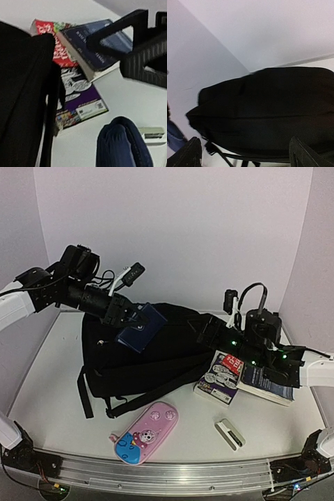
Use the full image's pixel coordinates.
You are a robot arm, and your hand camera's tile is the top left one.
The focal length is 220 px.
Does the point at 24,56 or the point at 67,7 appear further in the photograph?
the point at 67,7

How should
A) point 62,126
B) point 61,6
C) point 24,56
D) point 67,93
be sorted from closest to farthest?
point 24,56
point 62,126
point 67,93
point 61,6

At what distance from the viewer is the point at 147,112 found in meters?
0.54

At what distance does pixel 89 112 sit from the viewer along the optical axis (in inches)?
18.37

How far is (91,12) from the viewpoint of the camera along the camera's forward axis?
26.92 inches

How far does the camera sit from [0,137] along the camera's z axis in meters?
0.16

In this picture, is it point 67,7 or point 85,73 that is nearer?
point 85,73

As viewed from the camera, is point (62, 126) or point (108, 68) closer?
point (62, 126)

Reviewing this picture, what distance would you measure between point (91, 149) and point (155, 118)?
194 mm

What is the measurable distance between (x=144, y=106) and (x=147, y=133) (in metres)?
0.09

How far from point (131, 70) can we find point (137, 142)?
0.280 ft

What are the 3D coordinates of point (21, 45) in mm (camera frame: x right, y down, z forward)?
(-70, -42, 243)

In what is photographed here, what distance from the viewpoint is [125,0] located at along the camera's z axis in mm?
696

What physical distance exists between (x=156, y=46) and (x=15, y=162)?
159mm

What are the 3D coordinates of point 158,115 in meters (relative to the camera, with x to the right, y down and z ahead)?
(0.190, 0.080, 0.543)

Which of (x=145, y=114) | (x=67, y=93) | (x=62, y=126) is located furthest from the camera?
(x=145, y=114)

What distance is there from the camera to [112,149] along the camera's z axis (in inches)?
2.86

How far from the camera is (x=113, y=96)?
0.54 m

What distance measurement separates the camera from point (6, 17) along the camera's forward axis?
574 mm

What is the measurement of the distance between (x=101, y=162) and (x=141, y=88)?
522 mm

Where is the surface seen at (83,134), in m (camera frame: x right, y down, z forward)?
(-0.001, 0.105, 0.460)

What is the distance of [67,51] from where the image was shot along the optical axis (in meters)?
0.51

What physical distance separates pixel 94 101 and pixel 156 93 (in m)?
0.20
